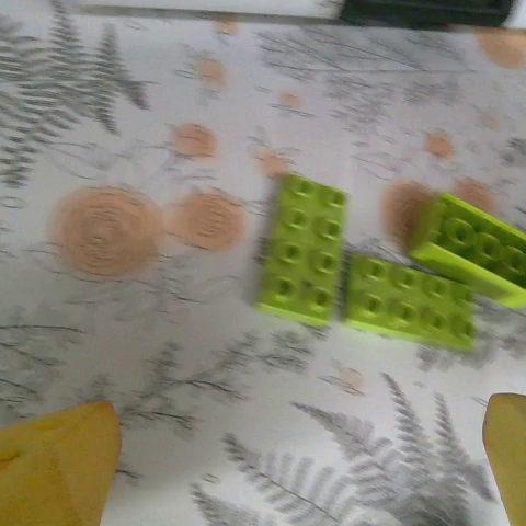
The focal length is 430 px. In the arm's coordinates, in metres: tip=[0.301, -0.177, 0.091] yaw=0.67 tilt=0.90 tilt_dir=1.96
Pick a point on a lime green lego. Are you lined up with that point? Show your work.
Lime green lego: at (458, 241)
Where the gripper would land, going straight down: (233, 430)
Gap right in the image ≈ 0.096 m
Gap up in the image ≈ 0.081 m
Image right, in the arm's axes = (cos(yaw), sin(yaw)) = (cos(0.67), sin(0.67)) = (0.784, 0.621)
Image up, in the arm's axes = (-sin(yaw), cos(yaw)) = (-0.621, 0.784)
Move = gap right * image right + gap up * image up = 0.096 * (0.784, 0.621) + 0.081 * (-0.621, 0.784) = (0.025, 0.123) m
Target = tip + move = (0.301, -0.177) + (0.025, 0.123) = (0.326, -0.054) m
Distance to move = sqrt(0.025^2 + 0.123^2) = 0.126 m
Lined up (within 0.02 m)? 0.126 >= 0.02, so no
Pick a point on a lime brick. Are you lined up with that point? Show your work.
Lime brick: at (395, 300)
Where the gripper would land, going straight down: (233, 430)
Gap right in the image ≈ 0.066 m
Gap up in the image ≈ 0.053 m
Image right, in the arm's axes = (cos(yaw), sin(yaw)) = (cos(0.67), sin(0.67)) = (0.784, 0.621)
Image up, in the arm's axes = (-sin(yaw), cos(yaw)) = (-0.621, 0.784)
Move = gap right * image right + gap up * image up = 0.066 * (0.784, 0.621) + 0.053 * (-0.621, 0.784) = (0.019, 0.083) m
Target = tip + move = (0.301, -0.177) + (0.019, 0.083) = (0.320, -0.094) m
Distance to move = sqrt(0.019^2 + 0.083^2) = 0.085 m
Lined up (within 0.02 m)? 0.085 >= 0.02, so no
